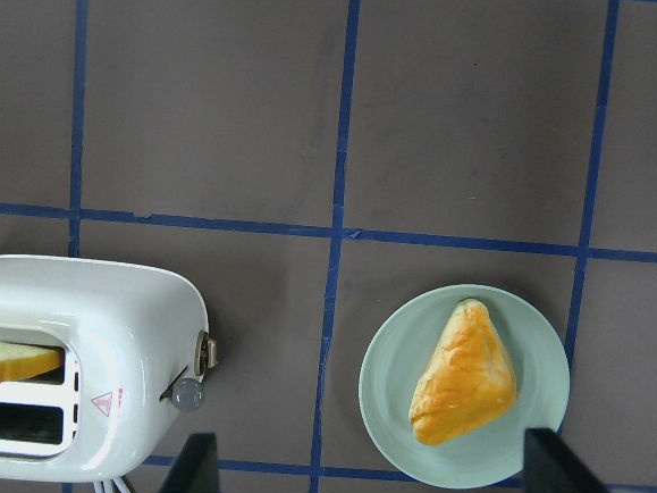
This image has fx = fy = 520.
### What depth would a depth sensor at the camera report for point column 64, row 295? [inches]
14.1 inches

### Under 48 inches from the camera, point column 581, row 270? Yes or no?
yes

### Straight-line distance, point column 562, row 69 to point column 64, row 295? [inches]
18.1 inches

### How far would I have to move to get from point column 445, row 161 to point column 109, row 189 in a straight line? [inches]
12.4 inches

### Distance of point column 109, row 189 from the lens? [inches]
19.3 inches

### Tell me how far into the scene point column 445, row 161 sits, measured from the camera. [inches]
19.4 inches

### I want to know how far point column 562, row 69 is from the camera. [inches]
19.0 inches

